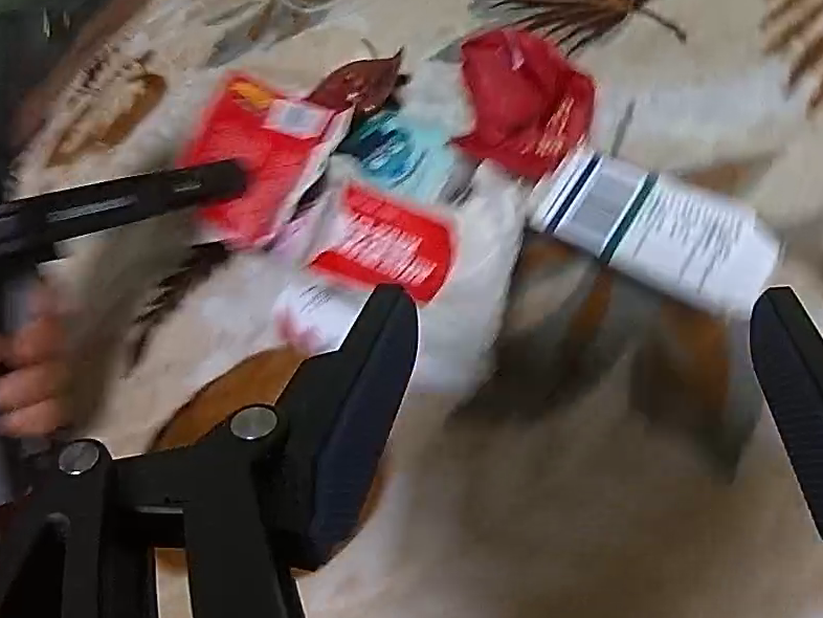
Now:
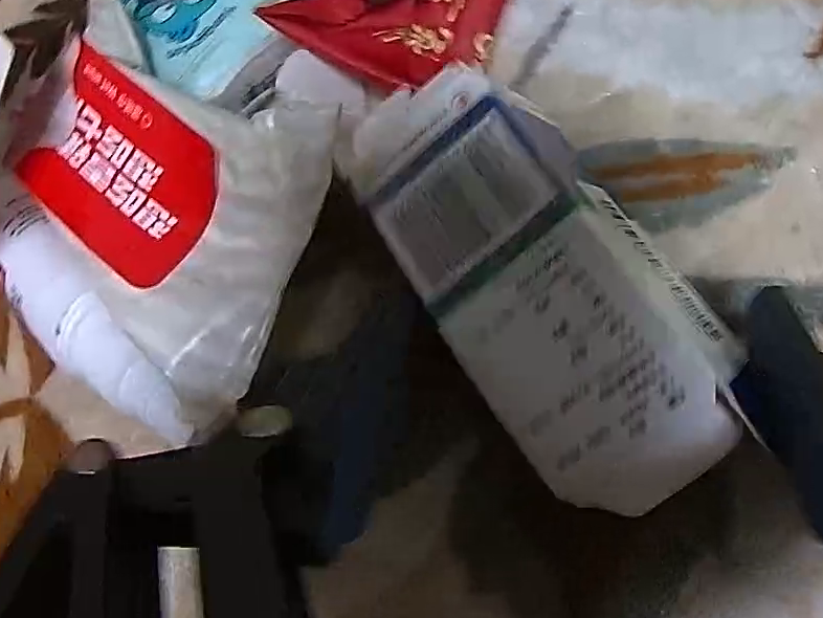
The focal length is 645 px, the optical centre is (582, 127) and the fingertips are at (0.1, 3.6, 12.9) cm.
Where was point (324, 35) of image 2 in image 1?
[490, 152]
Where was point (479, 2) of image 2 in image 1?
[576, 116]
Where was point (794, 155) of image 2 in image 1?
[786, 150]
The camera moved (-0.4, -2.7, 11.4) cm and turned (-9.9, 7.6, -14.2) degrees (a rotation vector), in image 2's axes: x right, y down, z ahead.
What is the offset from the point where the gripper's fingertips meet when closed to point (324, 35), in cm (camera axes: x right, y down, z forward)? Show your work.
Same point in image 1: (490, 152)
Lens distortion: too large to triangulate
Depth: about 15.4 cm
Right of the camera: about -6.6 cm
Down from the camera: about -2.4 cm
Offset = (right, down, depth) - fingertips = (-6.6, -2.4, 15.4) - (0.1, 3.6, 12.9) = (-6.7, -6.0, 2.5) cm
Would the fingertips close on that exact spot? no
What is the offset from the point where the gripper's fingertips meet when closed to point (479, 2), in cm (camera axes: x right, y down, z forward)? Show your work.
Same point in image 1: (576, 116)
Lens distortion: too large to triangulate
Depth: about 16.1 cm
Right of the camera: about -2.7 cm
Down from the camera: about -3.2 cm
Offset = (right, down, depth) - fingertips = (-2.7, -3.2, 16.1) - (0.1, 3.6, 12.9) = (-2.8, -6.8, 3.2) cm
Would the fingertips close on that exact spot? no
